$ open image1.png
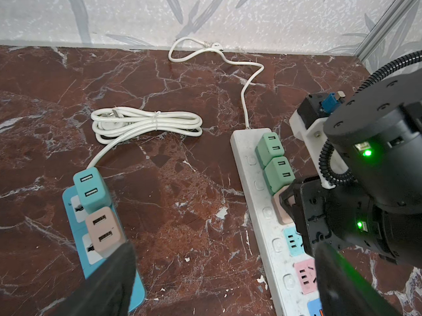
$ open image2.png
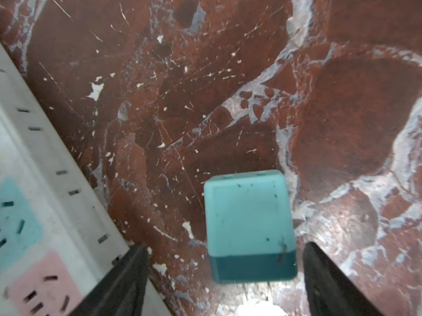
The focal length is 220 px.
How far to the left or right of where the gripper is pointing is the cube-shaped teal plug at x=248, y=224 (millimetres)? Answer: right: 12 millimetres
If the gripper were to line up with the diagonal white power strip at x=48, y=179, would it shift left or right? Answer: left
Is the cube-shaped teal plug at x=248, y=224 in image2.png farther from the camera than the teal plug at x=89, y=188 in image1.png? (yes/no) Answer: no
